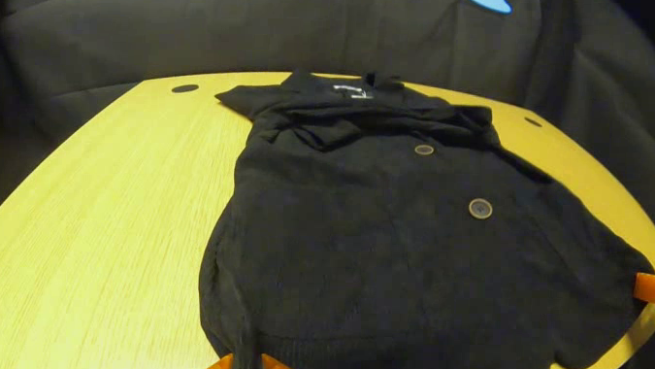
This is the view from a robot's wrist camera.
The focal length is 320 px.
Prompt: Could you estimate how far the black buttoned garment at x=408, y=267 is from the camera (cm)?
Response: About 18.7 centimetres

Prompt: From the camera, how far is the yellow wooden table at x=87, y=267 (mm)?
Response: About 151 millimetres

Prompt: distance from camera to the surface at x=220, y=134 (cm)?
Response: About 34.1 centimetres

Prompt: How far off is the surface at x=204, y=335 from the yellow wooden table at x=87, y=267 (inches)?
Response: About 4.0 inches

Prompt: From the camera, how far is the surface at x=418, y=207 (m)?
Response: About 0.242 metres

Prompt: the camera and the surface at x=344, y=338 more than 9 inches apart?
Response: No

